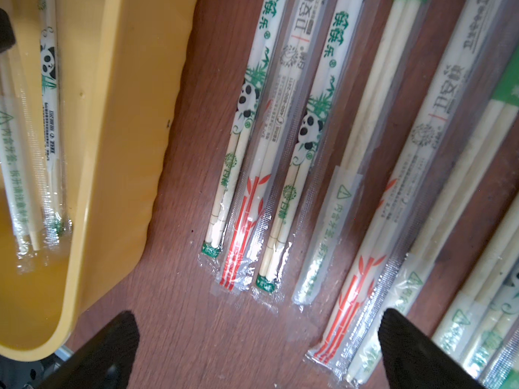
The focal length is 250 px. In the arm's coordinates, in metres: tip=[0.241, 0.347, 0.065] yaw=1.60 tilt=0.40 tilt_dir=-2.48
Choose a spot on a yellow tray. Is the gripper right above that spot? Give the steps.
Yellow tray: at (126, 4)
Spot straight below the gripper: (286, 264)
Gap right in the image ≈ -0.045 m
Gap up in the image ≈ 0.106 m
Image right, in the arm's axes = (cos(yaw), sin(yaw)) = (cos(1.60), sin(1.60)) = (-0.029, 1.000)
Image up, in the arm's axes = (-sin(yaw), cos(yaw)) = (-1.000, -0.029)
Move = gap right × image right + gap up × image up = -0.045 × (-0.029, 1.000) + 0.106 × (-1.000, -0.029) = (-0.105, -0.048) m
Target = tip + move = (0.241, 0.347) + (-0.105, -0.048) = (0.136, 0.299) m
Distance to move = √((-0.105)² + (-0.048)²) = 0.115 m
Lined up (within 0.02 m)? 0.115 ≥ 0.02, so no
